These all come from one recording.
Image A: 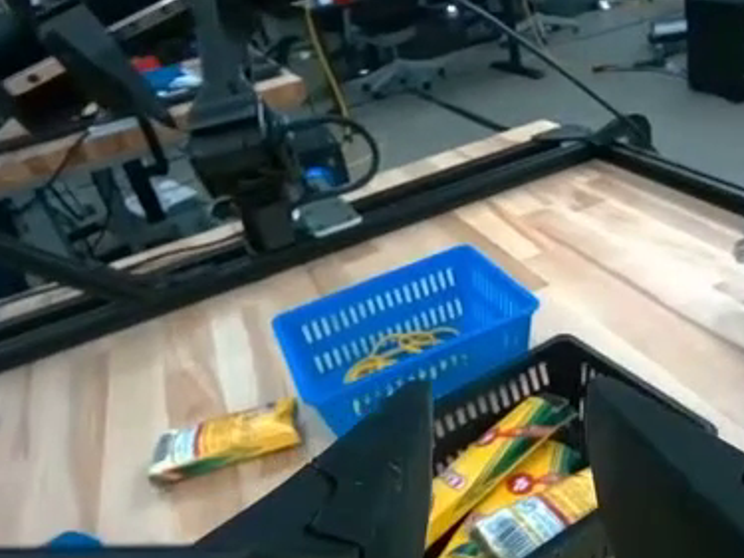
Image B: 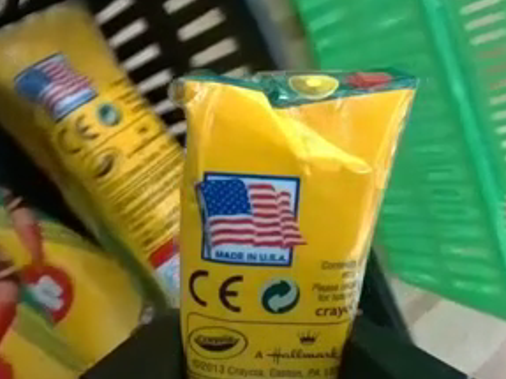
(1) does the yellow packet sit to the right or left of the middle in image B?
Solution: left
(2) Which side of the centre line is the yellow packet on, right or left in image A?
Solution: left
